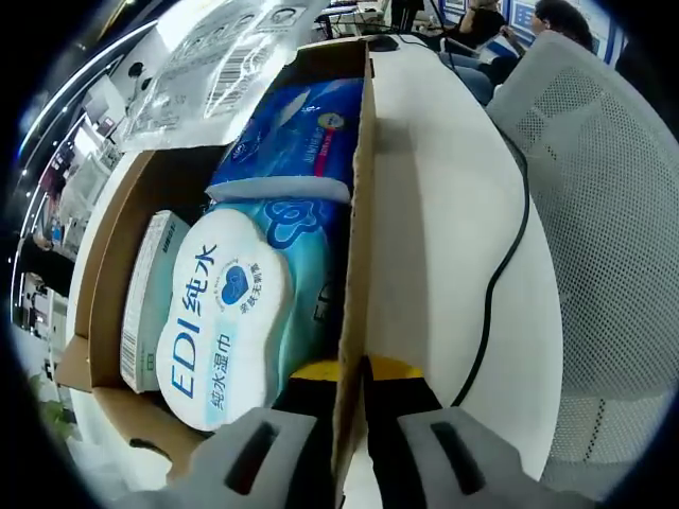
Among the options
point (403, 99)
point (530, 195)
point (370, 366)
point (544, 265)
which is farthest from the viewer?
point (403, 99)

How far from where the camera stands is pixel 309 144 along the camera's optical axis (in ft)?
0.384

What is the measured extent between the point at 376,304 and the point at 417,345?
0.034 metres

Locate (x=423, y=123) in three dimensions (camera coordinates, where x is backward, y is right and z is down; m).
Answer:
(-0.187, 0.072, -0.135)

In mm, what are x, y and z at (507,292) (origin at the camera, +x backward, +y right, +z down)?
(-119, 101, 21)

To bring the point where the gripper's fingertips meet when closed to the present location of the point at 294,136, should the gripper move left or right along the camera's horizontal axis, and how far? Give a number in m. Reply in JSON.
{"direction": "left", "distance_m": 0.033}

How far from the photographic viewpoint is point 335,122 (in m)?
0.124

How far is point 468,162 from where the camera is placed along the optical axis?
0.528ft

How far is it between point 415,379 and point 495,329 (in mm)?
68

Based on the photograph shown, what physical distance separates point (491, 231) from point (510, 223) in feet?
0.070

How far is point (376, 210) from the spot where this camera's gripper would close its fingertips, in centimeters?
9.2

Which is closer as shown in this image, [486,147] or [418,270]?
[418,270]

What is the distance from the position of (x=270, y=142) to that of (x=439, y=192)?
0.408 ft

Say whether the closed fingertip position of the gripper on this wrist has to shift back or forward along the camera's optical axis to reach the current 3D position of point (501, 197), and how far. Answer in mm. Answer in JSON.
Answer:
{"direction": "forward", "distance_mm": 20}

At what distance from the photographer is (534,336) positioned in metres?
0.104

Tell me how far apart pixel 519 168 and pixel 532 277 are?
11.0 cm

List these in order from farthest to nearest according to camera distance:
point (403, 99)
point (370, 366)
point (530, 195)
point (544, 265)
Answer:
point (403, 99), point (530, 195), point (544, 265), point (370, 366)

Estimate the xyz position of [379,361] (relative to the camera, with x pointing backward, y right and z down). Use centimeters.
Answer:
(-10.0, 1.3, 4.9)

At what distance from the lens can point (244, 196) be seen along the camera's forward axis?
11.3 centimetres

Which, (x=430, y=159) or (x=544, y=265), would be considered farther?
(x=430, y=159)

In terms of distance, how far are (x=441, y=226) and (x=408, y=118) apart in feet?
0.433

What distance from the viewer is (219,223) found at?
0.102 metres

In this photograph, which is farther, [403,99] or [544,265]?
[403,99]

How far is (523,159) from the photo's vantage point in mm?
159

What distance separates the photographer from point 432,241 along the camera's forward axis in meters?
0.140

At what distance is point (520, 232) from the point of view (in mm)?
129

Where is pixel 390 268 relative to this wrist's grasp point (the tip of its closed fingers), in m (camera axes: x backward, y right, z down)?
(-0.013, 0.027, -0.044)
